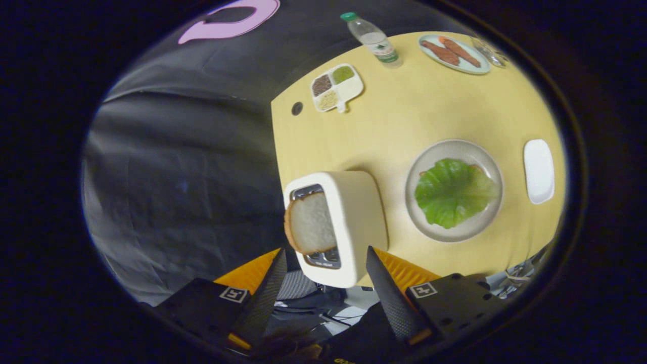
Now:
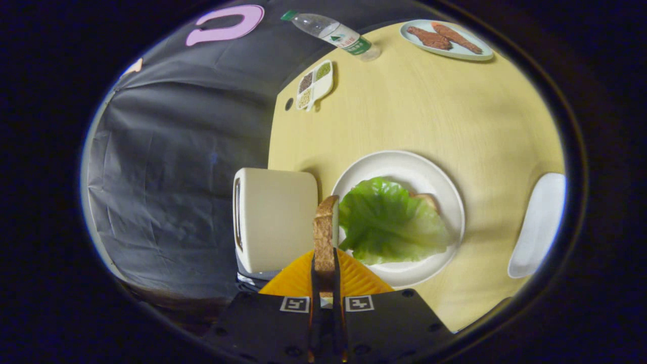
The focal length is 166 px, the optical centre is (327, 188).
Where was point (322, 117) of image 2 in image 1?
[356, 118]
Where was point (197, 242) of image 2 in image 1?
[209, 279]
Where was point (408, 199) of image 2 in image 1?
[470, 173]
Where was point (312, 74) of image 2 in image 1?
[328, 76]
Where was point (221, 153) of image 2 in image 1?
[214, 172]
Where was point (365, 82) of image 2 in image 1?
[396, 87]
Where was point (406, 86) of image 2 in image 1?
[435, 93]
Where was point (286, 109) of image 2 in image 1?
[294, 113]
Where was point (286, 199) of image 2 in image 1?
[364, 198]
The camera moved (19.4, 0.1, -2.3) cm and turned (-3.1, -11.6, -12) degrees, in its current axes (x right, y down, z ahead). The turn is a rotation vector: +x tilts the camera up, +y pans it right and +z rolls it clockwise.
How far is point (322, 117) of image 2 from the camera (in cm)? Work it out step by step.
Match in image 1: (356, 118)
Lens distortion: too large to triangulate
Depth by eye ~ 35.8 cm
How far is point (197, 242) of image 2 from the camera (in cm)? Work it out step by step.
Match in image 1: (209, 279)
Lens distortion: too large to triangulate
Depth by eye ~ 63.3 cm
